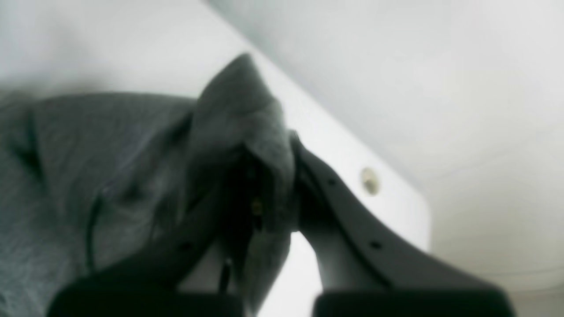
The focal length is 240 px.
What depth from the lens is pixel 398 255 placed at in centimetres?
5.6

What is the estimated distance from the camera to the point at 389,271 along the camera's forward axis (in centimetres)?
5.1

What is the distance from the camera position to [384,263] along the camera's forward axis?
0.174 feet

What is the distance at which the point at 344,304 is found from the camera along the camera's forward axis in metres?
0.04

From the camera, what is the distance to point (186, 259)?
2.15 inches

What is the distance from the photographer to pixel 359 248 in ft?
0.19

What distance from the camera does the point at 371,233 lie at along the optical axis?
2.47 inches

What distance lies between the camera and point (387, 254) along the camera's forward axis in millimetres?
56
